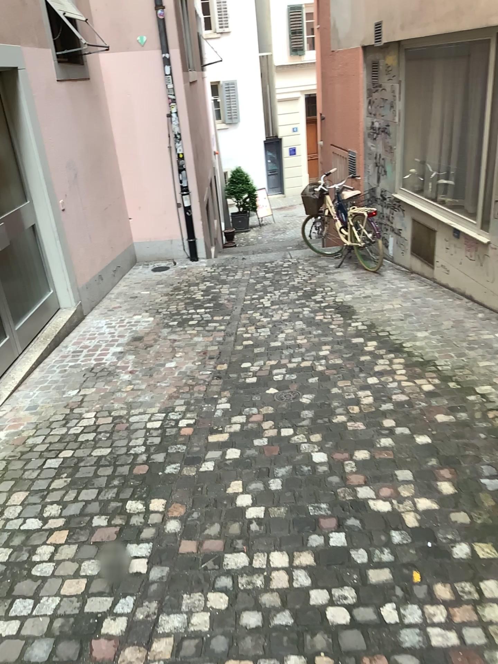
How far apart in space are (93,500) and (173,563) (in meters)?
0.65

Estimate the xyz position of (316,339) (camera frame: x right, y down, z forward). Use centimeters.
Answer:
(57, 13, 461)

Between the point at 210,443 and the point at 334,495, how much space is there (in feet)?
2.83

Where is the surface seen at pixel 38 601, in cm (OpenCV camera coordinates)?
(-79, 105, 210)

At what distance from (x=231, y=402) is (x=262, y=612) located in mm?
1786

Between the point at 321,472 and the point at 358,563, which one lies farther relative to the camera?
the point at 321,472

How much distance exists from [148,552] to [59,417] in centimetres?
161

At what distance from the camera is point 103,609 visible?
6.69ft

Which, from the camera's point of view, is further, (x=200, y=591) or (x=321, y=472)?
(x=321, y=472)

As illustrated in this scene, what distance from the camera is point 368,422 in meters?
3.21

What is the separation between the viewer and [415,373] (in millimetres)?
3764

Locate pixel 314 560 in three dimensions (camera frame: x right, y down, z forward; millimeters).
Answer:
(264, 941, 2213)

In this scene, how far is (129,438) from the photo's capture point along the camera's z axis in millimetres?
3326

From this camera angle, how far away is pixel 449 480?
2.63m

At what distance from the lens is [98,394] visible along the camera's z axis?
4012 mm

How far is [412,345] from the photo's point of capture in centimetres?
425

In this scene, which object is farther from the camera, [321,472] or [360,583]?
[321,472]

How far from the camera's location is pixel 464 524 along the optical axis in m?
2.35

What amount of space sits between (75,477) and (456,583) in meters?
1.90

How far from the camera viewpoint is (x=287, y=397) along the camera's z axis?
366cm

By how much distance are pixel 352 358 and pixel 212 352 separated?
116 centimetres
